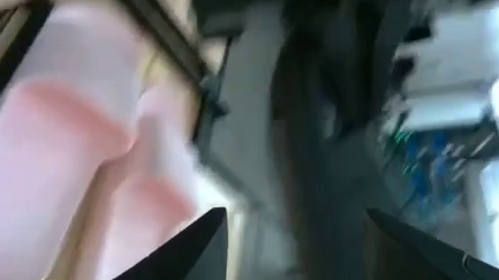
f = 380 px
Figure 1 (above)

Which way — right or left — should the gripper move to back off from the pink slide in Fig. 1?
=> right
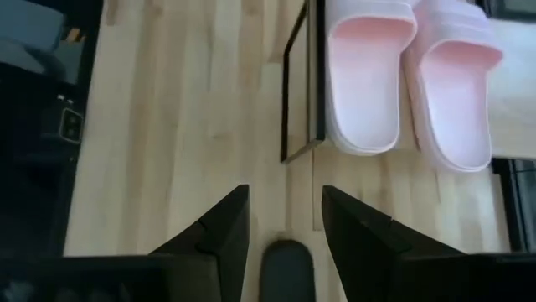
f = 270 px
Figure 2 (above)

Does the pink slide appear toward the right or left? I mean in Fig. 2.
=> right
